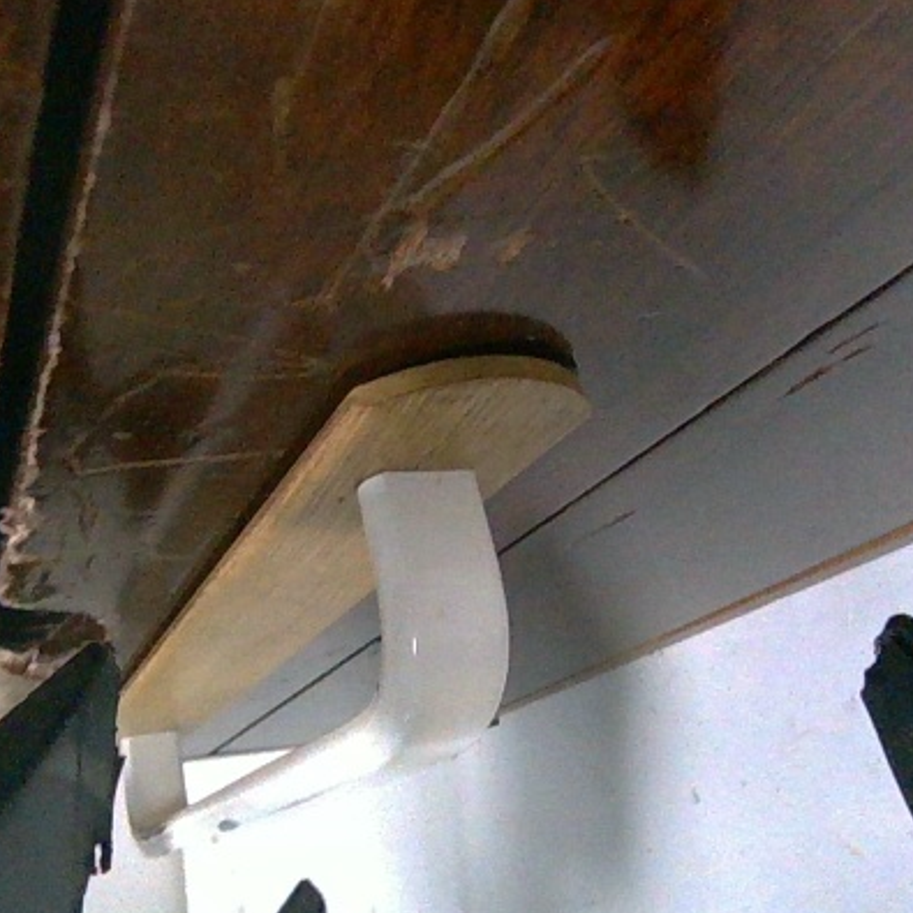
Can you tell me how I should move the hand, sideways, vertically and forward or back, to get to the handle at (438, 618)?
Left: 0.002 m / up: 0.008 m / back: 0.004 m.
